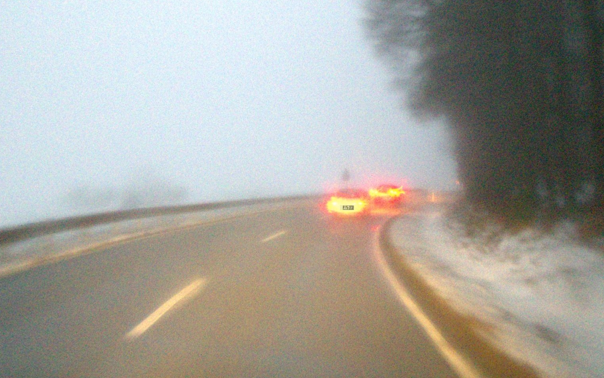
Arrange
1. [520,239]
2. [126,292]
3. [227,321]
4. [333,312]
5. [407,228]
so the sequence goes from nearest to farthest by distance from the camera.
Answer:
[227,321], [333,312], [126,292], [520,239], [407,228]

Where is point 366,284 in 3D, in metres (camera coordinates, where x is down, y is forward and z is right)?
(1.49, 10.49, 1.06)

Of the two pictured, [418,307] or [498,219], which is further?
[498,219]

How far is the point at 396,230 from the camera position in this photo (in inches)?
890

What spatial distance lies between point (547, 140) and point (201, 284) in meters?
14.2

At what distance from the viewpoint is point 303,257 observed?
14420 mm

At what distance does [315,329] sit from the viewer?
708cm

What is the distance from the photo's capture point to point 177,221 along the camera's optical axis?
2434 centimetres

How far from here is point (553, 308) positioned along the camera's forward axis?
367 inches

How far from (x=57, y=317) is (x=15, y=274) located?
383cm

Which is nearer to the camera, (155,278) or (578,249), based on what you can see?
(155,278)

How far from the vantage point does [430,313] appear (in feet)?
26.5

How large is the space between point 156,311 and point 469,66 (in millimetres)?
20028

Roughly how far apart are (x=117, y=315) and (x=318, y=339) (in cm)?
252

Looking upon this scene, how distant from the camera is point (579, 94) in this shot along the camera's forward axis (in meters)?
14.1

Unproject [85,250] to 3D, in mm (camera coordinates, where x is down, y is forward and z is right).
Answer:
(1325, 14318, -4877)

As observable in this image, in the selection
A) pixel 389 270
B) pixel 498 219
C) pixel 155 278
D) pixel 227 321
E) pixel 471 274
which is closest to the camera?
pixel 227 321

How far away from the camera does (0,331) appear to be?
6.71 meters

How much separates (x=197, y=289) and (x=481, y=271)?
6.68 meters

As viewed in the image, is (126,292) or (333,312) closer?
(333,312)

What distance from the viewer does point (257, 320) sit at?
753 cm

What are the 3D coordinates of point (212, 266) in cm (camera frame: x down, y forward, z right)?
(141, 1209, -171)

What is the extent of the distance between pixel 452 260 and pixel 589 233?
3200 mm
